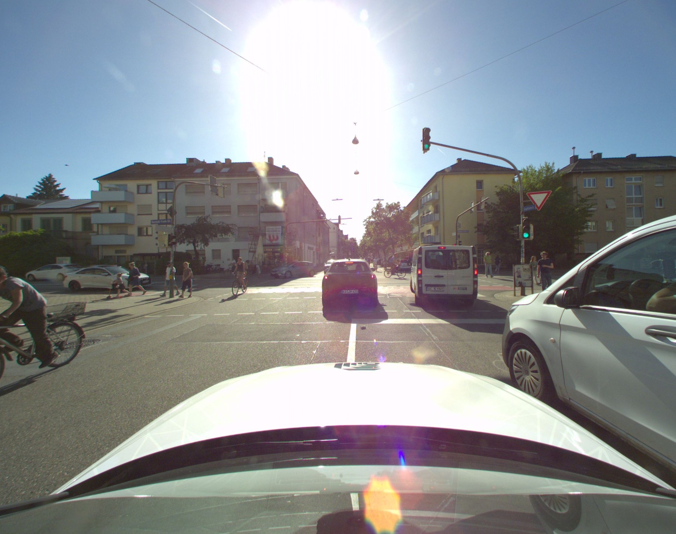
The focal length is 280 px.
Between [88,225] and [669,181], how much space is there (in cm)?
7440

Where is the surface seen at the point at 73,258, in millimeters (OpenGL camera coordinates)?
(-31230, 1085, -34749)

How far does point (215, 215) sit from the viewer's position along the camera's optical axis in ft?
120

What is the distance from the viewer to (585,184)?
32.9 meters

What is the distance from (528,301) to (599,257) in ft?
3.01

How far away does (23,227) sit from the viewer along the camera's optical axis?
38.7m

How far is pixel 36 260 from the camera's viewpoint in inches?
1231

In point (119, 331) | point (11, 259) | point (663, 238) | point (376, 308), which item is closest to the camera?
point (663, 238)

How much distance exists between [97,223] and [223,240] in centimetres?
1542

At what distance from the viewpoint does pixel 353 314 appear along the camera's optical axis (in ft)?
26.2

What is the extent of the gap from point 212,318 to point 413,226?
41.4 metres

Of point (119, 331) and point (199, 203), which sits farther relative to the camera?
point (199, 203)

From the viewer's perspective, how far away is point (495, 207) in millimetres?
29819

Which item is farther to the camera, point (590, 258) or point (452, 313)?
point (452, 313)

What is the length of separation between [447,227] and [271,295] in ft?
92.8

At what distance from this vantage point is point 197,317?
8.09 metres

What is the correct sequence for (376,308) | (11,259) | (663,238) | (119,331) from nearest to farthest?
(663,238) < (119,331) < (376,308) < (11,259)

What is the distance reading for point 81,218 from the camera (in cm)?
3796

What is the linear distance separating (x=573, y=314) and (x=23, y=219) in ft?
186

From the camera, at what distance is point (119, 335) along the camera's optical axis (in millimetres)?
6399

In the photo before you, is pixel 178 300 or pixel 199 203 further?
pixel 199 203

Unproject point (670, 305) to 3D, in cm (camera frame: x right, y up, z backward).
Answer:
(203, -23, -159)

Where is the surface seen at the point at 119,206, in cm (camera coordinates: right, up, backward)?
(-2841, 784, -3760)
